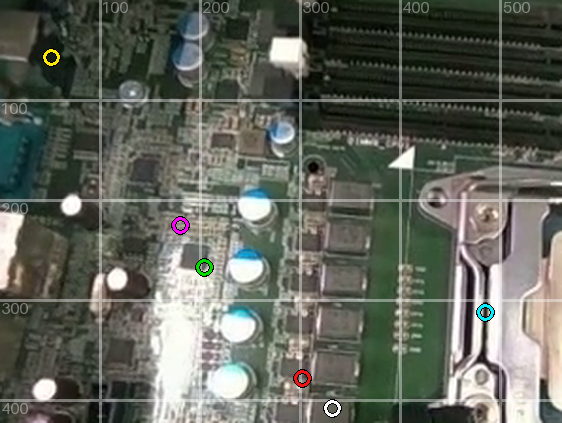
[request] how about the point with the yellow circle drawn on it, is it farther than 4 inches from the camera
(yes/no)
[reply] yes
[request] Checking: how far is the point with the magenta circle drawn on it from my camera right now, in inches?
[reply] 7.6 inches
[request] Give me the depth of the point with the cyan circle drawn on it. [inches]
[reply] 6.9 inches
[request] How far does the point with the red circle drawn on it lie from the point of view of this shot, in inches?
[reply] 7.1 inches
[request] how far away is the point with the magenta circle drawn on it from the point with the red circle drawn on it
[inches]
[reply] 1.9 inches
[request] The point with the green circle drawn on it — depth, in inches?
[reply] 7.5 inches
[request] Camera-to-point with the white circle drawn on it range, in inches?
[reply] 6.9 inches
